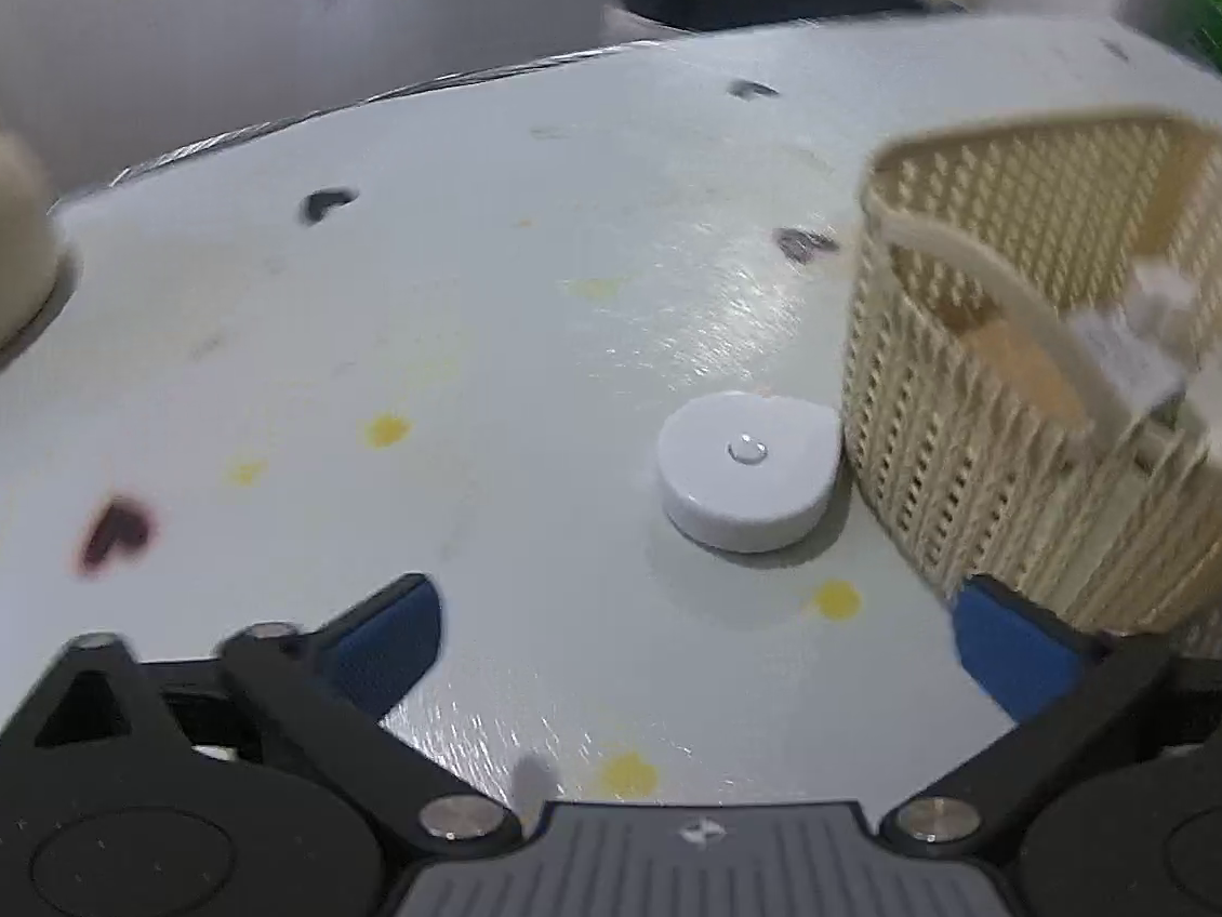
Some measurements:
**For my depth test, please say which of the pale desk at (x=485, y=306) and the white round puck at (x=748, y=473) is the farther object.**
Comparing how far the pale desk at (x=485, y=306) and the white round puck at (x=748, y=473) are from the camera, the farther is the pale desk.

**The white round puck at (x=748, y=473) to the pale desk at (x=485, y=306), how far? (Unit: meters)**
The white round puck at (x=748, y=473) and the pale desk at (x=485, y=306) sit about 0.131 m from each other.

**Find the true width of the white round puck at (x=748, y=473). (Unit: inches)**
The real width of the white round puck at (x=748, y=473) is roughly 2.0 in.

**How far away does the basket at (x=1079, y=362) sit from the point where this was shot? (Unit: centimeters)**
The basket at (x=1079, y=362) is at a depth of 13.5 cm.

